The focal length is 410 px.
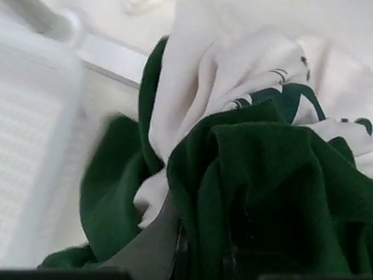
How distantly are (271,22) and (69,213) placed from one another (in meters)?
0.277

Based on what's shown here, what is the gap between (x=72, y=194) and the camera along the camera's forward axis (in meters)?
0.420

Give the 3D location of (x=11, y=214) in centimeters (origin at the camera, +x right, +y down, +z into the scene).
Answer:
(-18.0, 7.7, 42.9)

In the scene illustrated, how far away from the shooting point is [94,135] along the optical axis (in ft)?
1.392

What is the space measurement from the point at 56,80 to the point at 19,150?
0.350 feet

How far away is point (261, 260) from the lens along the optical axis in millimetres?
79

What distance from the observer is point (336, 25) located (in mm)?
376

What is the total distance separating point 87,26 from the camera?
444mm

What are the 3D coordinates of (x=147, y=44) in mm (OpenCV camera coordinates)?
(-39, -98, 424)

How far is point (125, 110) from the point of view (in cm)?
41.9

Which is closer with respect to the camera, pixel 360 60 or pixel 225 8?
pixel 360 60

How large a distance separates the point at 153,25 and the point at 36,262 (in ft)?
0.879

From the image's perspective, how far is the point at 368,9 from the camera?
0.370 meters

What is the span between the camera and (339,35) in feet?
1.226

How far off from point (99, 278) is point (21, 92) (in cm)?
44.0

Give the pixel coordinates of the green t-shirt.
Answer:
(298, 205)

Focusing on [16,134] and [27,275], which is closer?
[27,275]
